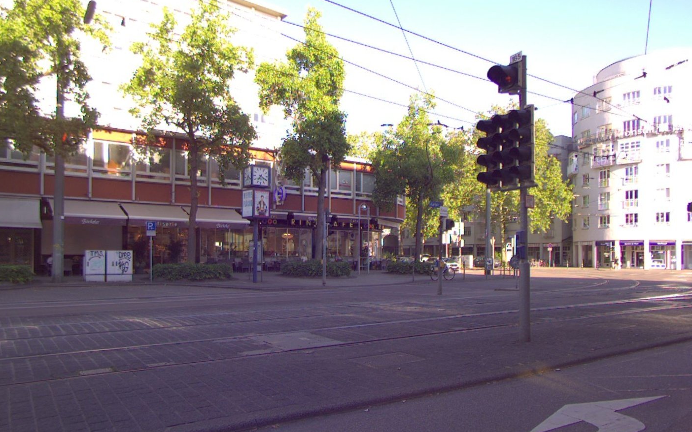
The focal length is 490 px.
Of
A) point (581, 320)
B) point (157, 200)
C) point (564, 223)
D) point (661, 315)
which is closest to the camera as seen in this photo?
point (581, 320)

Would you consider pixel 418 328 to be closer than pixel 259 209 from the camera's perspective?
Yes

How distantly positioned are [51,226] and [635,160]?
209 feet

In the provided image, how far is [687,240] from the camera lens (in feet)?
207

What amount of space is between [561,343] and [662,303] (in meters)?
8.21

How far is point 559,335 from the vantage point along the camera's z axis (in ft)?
25.8

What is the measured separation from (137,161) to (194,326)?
27295mm

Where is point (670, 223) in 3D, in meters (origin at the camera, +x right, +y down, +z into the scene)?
(37.94, 0.94, 60.09)

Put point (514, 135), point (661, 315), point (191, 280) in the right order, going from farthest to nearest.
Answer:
point (191, 280), point (661, 315), point (514, 135)

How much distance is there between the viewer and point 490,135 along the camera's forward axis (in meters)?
7.81

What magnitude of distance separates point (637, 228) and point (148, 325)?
65647 millimetres

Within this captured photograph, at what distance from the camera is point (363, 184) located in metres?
37.3

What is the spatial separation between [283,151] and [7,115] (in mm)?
13753

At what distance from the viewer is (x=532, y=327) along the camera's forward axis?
28.5 feet

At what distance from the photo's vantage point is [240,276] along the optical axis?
24.4 meters

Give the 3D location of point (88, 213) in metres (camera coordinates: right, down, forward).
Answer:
(-12.73, -0.15, 23.12)

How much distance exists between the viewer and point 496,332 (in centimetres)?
802

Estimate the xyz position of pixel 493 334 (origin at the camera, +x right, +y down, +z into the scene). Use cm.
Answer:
(234, 183, 786)

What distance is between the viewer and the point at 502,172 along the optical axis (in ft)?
24.9

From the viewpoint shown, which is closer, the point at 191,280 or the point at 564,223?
the point at 191,280

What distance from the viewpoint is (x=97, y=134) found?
25617mm

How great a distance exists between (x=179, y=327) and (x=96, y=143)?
79.3 ft

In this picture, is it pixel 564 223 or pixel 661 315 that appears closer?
pixel 661 315
